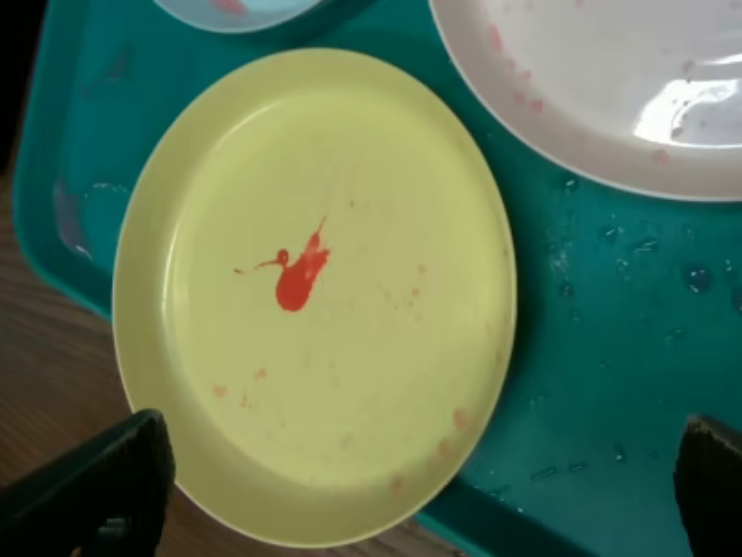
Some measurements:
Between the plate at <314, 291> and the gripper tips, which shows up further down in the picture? The gripper tips
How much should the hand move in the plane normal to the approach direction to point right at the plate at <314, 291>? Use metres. Left: 0.044 metres; down: 0.051 metres
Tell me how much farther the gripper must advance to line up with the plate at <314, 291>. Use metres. About 0.134 metres
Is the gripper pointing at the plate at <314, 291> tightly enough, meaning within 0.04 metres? No
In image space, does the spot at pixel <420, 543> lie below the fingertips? Yes
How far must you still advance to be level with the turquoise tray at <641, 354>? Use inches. About 3.4 inches
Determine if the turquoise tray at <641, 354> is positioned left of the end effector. No
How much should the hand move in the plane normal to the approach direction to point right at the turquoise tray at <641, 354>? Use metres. Right: 0.071 metres; down: 0.046 metres
